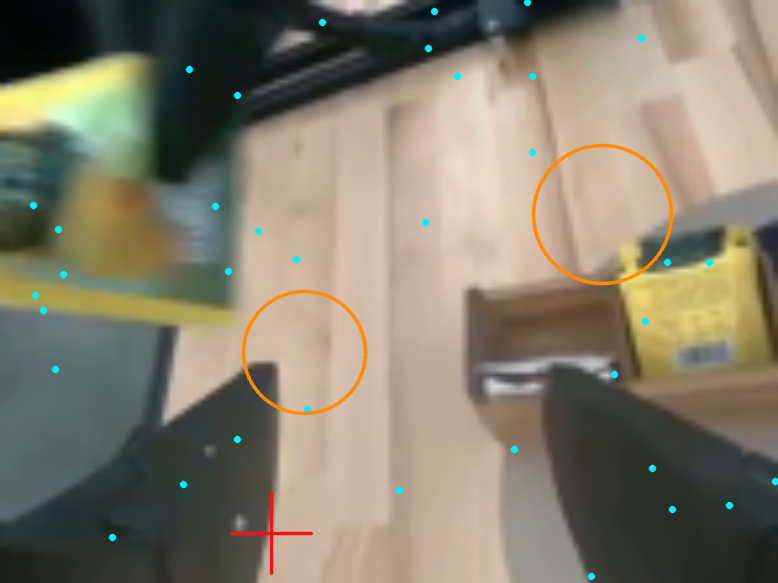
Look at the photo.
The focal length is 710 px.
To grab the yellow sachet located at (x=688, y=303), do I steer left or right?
right
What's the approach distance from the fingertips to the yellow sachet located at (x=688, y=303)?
about 25.0 centimeters
